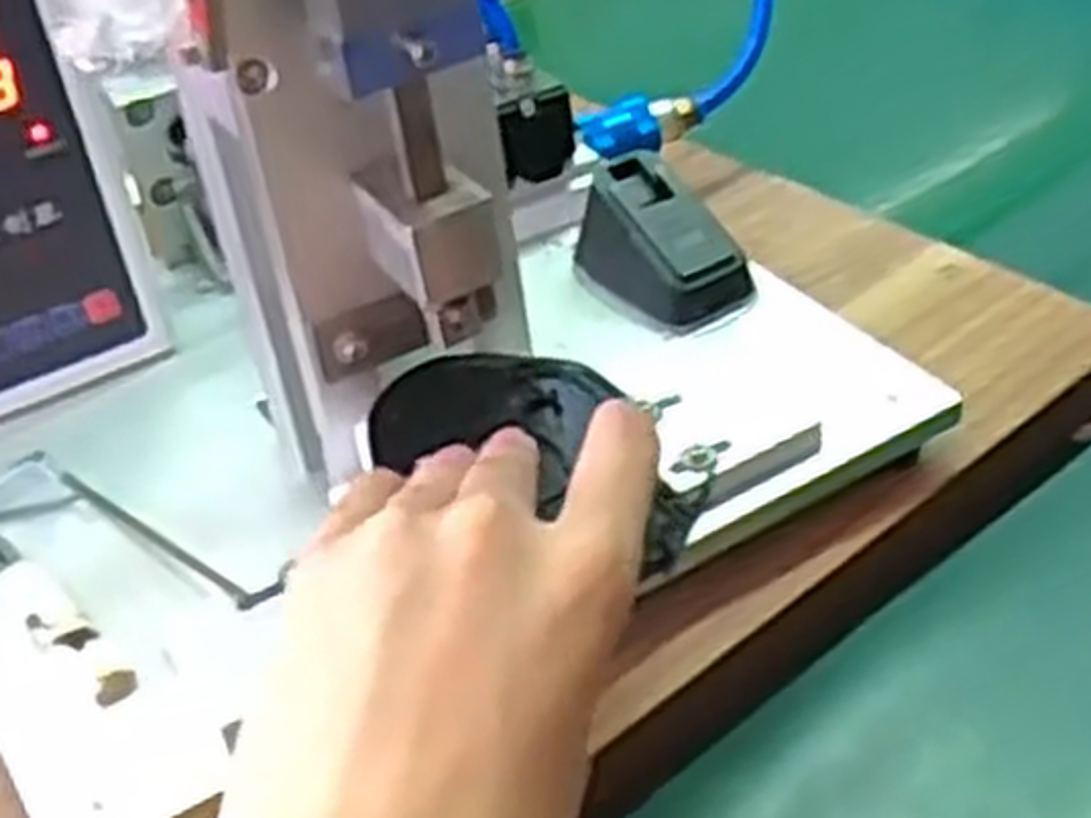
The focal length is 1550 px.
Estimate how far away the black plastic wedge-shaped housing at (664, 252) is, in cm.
56.5
